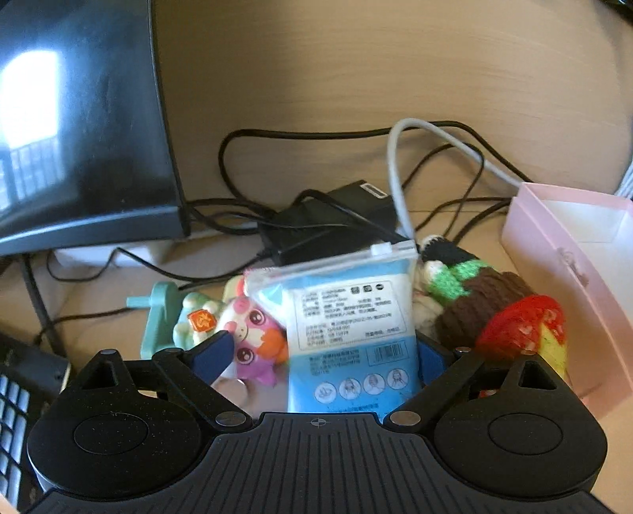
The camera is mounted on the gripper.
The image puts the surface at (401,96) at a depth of 23 centimeters.
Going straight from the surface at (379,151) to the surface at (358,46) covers 10 centimeters.
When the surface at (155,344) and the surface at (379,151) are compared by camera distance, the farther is the surface at (379,151).
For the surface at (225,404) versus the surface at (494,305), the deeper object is the surface at (494,305).
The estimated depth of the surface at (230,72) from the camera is 22 centimeters.
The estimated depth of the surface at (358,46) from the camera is 20 centimeters.
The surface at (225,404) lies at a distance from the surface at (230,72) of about 26 centimeters.
